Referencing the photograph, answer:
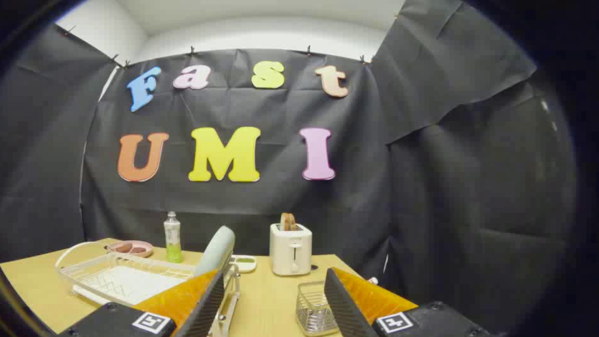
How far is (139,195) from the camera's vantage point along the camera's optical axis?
30.49 inches

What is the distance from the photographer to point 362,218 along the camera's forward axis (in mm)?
950

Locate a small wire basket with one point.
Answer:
[313,308]

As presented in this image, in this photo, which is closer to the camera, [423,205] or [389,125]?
[423,205]

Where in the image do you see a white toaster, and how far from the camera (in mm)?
(290,249), 571 mm

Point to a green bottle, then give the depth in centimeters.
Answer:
[172,237], 58.2 centimeters

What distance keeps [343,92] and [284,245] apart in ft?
3.126

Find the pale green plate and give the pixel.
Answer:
(216,251)

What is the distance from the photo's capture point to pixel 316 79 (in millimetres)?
1069

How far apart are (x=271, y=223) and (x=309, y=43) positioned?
132.9cm

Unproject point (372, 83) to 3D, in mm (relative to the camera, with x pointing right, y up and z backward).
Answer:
(456, 606, -1090)

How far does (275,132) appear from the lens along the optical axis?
97.7 centimetres

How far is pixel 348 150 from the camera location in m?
1.024

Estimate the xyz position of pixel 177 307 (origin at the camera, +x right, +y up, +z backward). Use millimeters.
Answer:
(-60, -79, -65)

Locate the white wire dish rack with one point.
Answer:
(132, 276)

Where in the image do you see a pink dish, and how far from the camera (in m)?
[132,248], 0.581 m

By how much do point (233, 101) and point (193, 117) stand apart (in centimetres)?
22.4

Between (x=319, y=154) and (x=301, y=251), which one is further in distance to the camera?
(x=319, y=154)

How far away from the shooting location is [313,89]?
3.438 ft

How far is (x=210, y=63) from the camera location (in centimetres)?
98.3

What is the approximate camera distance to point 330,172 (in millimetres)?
978

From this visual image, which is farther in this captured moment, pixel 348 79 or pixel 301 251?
pixel 348 79

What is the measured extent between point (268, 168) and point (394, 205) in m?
0.668
